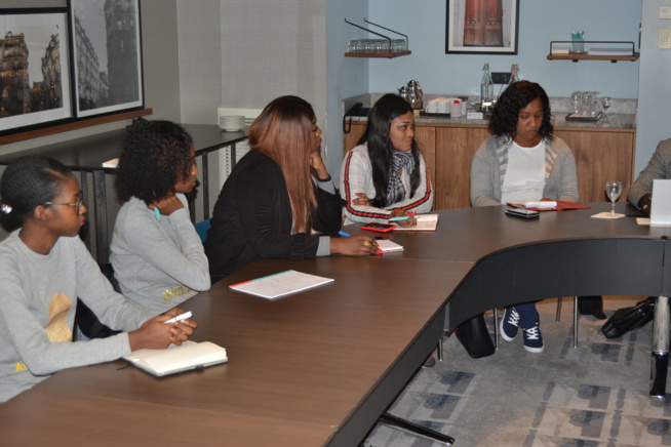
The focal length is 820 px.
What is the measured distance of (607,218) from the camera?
3590 millimetres

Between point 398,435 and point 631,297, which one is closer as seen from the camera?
point 398,435

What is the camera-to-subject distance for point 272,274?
278cm

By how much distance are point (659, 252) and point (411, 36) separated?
3356mm

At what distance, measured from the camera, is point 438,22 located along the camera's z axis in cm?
611

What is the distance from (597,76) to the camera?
19.2 ft

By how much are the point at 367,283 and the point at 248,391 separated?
0.89 m

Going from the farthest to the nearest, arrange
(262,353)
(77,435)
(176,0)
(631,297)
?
(176,0), (631,297), (262,353), (77,435)

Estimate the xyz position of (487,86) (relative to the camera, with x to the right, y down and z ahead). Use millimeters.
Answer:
(1120, -1007, 6012)

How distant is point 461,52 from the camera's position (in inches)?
240

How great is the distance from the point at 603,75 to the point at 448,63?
3.67ft

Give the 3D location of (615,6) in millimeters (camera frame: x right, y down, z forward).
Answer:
(1946, -1511, 5695)

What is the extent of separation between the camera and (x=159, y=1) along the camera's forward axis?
17.8 feet

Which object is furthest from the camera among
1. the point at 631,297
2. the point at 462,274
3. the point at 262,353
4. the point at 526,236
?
the point at 631,297

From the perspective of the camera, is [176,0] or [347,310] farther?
[176,0]

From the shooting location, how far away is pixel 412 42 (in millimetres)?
6207

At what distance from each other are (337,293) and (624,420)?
1426 millimetres

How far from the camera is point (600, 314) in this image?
443 centimetres

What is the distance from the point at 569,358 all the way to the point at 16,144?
291 cm

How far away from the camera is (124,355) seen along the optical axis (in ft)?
6.56

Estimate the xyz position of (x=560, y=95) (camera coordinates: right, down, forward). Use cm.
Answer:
(164, -93, 595)

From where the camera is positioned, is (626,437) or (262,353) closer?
(262,353)

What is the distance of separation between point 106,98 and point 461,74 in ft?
8.80
